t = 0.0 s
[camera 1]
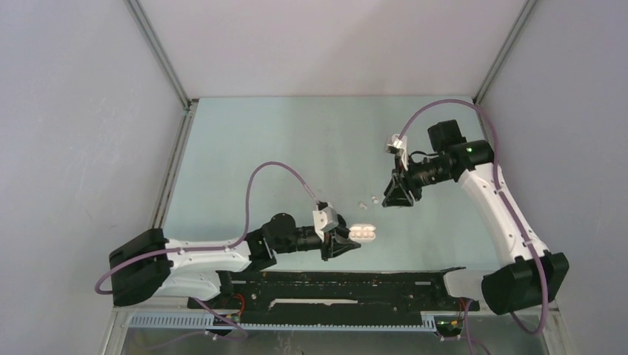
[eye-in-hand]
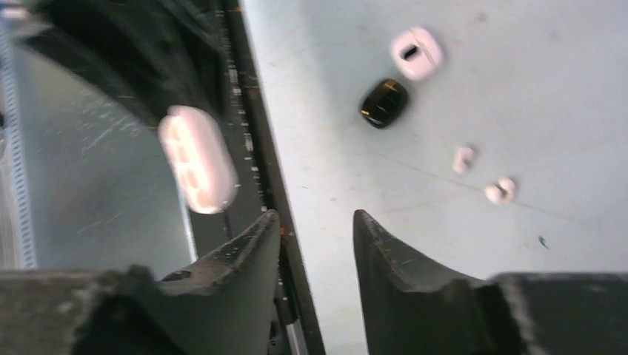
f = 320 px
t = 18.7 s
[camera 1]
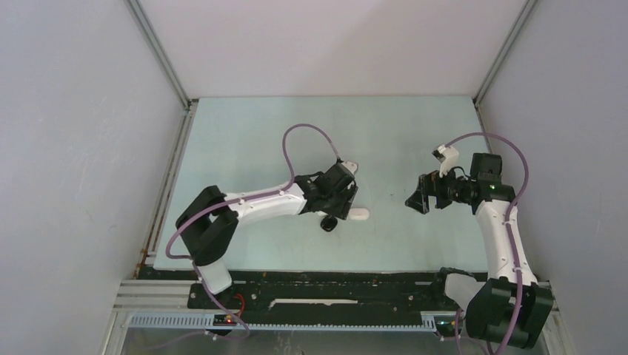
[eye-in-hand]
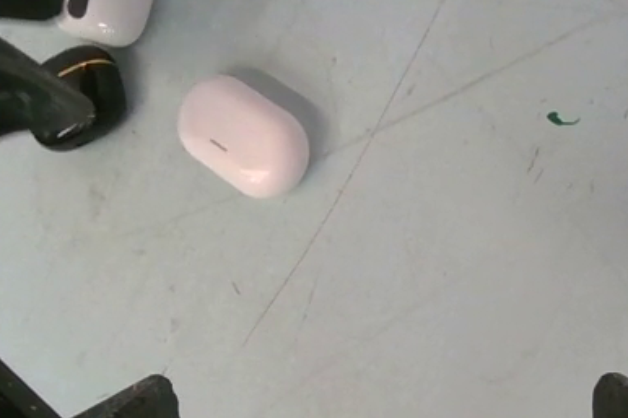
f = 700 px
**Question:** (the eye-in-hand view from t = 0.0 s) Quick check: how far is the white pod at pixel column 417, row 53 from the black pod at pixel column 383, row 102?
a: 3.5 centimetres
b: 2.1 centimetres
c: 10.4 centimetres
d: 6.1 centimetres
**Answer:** d

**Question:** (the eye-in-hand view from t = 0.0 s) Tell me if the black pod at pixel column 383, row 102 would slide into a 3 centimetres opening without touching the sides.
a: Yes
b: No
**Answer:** b

